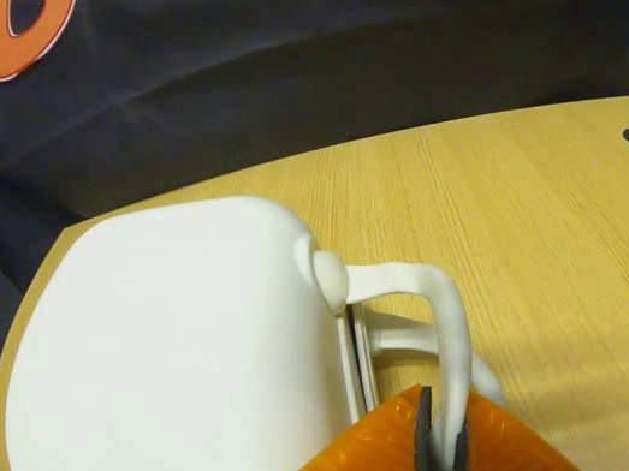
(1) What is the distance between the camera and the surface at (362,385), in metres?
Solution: Roughly 0.170 m
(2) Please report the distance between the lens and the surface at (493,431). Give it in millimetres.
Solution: Roughly 93 mm
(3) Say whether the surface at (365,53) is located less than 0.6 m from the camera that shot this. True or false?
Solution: True
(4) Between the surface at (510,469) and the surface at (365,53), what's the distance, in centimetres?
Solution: Roughly 45.9 cm
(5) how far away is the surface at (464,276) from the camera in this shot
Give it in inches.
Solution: Roughly 10.8 in
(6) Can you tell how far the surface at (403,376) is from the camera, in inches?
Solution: Roughly 8.7 in
